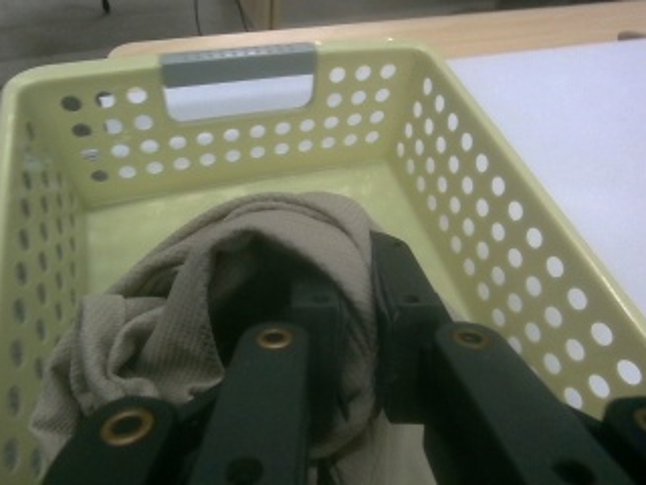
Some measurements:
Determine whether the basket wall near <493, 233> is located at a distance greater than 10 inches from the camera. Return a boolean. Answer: false
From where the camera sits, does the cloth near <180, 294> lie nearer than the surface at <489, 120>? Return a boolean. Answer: true
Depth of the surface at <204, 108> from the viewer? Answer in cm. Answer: approximately 23.5 centimeters
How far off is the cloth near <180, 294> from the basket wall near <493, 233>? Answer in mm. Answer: approximately 165 millimeters
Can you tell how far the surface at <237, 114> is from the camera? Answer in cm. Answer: approximately 23.4 centimeters
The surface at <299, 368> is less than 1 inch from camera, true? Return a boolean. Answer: false
